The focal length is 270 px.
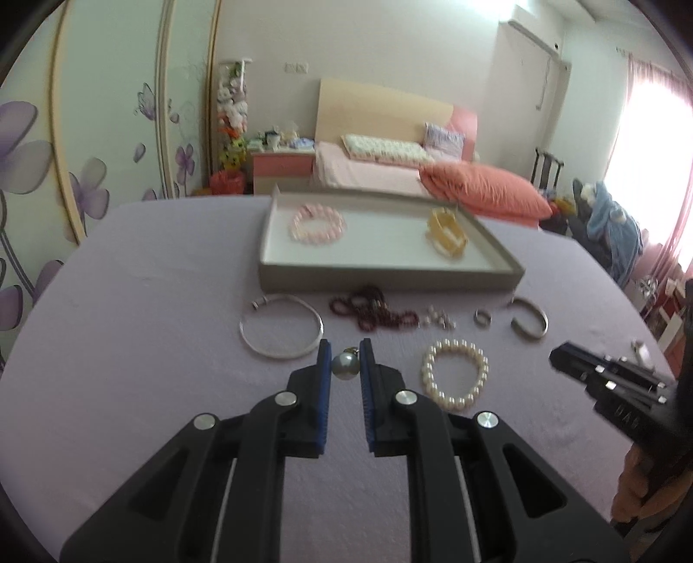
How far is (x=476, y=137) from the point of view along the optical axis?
6.943 ft

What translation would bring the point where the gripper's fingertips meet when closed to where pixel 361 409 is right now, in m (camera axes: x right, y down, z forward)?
(0.012, 0.057, 0.049)

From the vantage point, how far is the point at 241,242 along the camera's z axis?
31.5 centimetres

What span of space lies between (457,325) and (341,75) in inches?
86.13

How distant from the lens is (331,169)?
1483 millimetres

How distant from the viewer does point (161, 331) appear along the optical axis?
0.646 feet

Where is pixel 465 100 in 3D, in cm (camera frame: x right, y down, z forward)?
(111.1, -170.1, 186.0)

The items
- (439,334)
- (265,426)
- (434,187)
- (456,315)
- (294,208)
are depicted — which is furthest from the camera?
(434,187)

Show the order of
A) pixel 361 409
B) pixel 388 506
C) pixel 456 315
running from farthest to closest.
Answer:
pixel 456 315 → pixel 361 409 → pixel 388 506

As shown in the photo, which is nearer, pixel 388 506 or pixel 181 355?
pixel 388 506

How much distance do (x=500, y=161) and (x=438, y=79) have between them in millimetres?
1143

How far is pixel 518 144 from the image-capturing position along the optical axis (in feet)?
7.18

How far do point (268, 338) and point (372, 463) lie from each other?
130mm

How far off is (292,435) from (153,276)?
27.9cm

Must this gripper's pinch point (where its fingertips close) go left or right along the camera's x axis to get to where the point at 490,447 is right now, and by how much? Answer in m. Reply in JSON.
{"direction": "right", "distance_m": 0.036}

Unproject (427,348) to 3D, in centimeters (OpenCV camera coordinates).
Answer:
(7.4, 6.0, 22.9)

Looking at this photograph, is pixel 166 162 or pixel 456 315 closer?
pixel 456 315

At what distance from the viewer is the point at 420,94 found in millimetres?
1809

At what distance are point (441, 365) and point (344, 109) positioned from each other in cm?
213.6

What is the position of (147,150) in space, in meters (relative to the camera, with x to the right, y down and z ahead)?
(-0.965, -0.643, 0.903)

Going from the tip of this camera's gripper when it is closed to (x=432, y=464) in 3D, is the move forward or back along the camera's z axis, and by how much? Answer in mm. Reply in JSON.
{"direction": "back", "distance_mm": 83}

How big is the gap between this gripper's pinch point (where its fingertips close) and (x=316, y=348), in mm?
90

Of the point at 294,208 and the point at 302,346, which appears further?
the point at 294,208

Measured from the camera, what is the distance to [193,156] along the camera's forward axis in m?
1.49

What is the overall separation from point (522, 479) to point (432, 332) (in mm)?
207

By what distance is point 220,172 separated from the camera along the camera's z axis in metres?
1.73

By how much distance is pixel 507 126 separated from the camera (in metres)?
2.05
